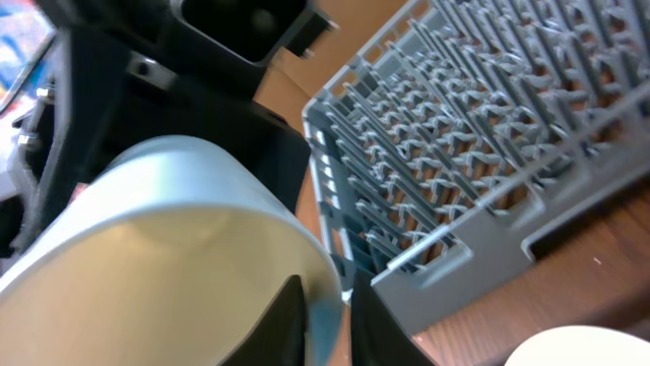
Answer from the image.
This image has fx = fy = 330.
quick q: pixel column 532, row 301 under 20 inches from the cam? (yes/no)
yes
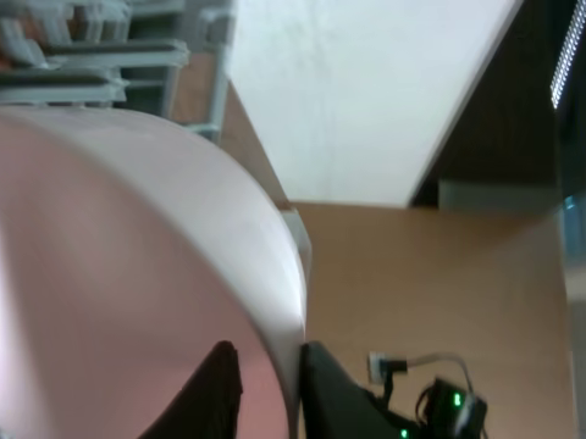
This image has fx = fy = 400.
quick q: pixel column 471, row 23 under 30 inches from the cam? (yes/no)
yes
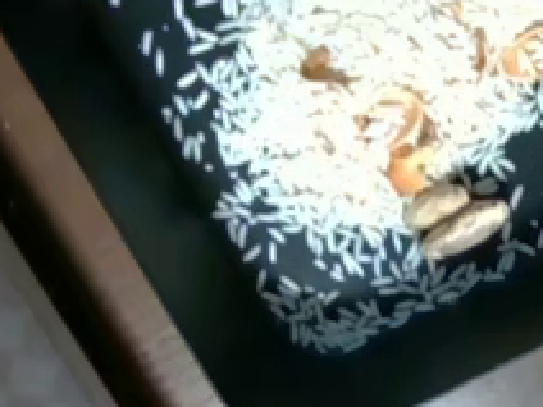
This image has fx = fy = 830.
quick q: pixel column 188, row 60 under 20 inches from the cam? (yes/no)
yes
